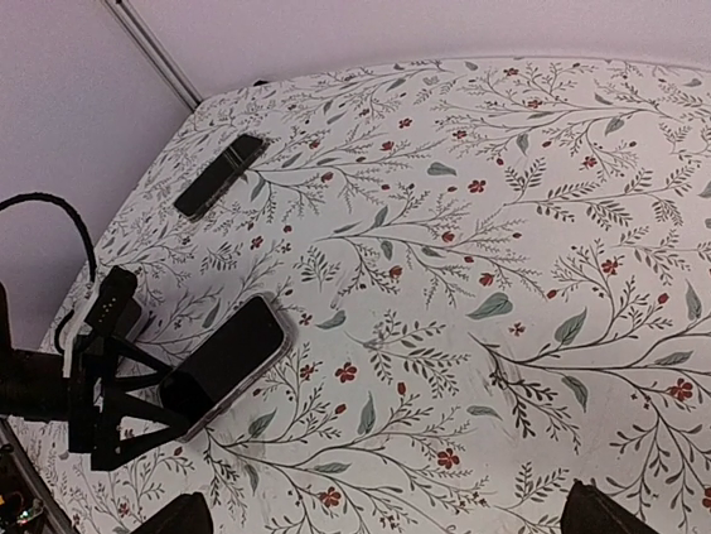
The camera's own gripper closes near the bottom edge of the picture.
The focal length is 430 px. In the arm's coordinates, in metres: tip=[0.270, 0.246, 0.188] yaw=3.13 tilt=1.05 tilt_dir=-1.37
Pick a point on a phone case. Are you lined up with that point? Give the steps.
Phone case: pixel (228, 400)
Where the gripper would land if lowered straight down: (487, 531)
Offset right in the image ≈ -0.207 m
Offset up in the image ≈ 0.114 m
Image right, in the arm's axes = (cos(yaw), sin(yaw)) = (cos(3.13), sin(3.13)) = (-1.000, 0.012)
Image up, in the arm's axes = (-sin(yaw), cos(yaw)) = (-0.012, -1.000)
Move = offset right × image right + offset up × image up = -0.207 × (-1.000, 0.012) + 0.114 × (-0.012, -1.000) = (0.206, -0.116) m
Goal = tip + move = (0.270, 0.246) + (0.206, -0.116) = (0.476, 0.130) m
Distance to move = √(0.206² + (-0.116)²) = 0.236 m
Lined up (within 0.02 m)? 0.236 ≥ 0.02, so no
